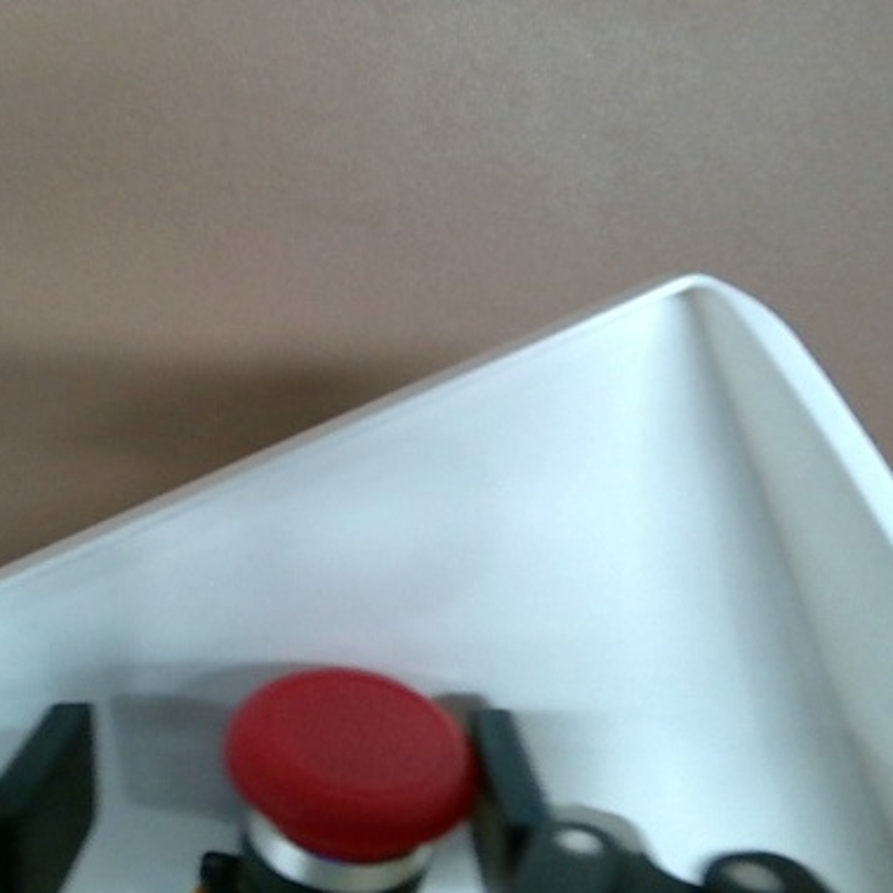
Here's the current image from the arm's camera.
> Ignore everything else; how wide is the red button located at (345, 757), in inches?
1.5
